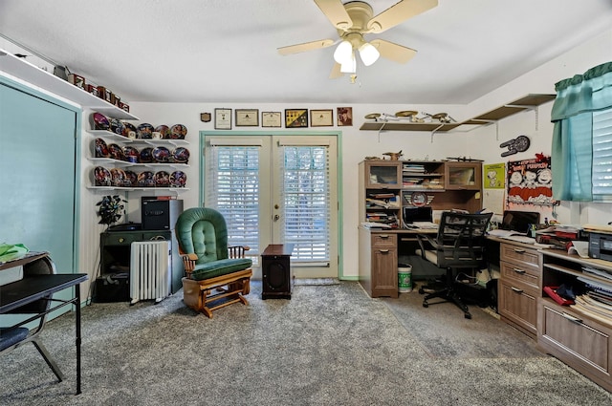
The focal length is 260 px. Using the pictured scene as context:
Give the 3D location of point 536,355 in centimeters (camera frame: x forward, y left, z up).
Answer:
(194, -175, -116)

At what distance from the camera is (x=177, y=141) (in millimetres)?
3486

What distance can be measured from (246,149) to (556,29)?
11.0ft

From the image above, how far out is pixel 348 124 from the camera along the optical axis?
3738 millimetres

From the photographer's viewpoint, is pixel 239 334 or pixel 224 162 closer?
pixel 239 334

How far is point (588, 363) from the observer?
5.50 ft

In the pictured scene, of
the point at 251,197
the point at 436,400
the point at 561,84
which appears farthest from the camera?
the point at 251,197

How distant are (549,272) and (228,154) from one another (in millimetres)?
3690

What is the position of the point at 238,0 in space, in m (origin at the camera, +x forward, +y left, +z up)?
(1.76, 0.46, 1.39)

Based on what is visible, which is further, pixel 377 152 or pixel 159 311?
pixel 377 152

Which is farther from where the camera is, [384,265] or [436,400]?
[384,265]

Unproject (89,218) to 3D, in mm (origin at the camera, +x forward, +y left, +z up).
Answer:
(2984, 2531, -179)

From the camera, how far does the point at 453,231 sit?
8.82 feet

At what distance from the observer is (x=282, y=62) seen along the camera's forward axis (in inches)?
101

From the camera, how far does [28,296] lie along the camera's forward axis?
1286mm

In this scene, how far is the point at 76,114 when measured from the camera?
282 centimetres

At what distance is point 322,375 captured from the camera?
173 cm

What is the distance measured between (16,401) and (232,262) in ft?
5.56

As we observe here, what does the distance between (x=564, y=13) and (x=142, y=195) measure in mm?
4705

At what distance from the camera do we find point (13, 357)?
6.34 feet

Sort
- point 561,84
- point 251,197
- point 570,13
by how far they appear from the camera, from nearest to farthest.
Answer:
point 570,13 → point 561,84 → point 251,197

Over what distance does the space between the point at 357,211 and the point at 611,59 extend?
2717 mm

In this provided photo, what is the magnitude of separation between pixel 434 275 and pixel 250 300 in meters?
2.61
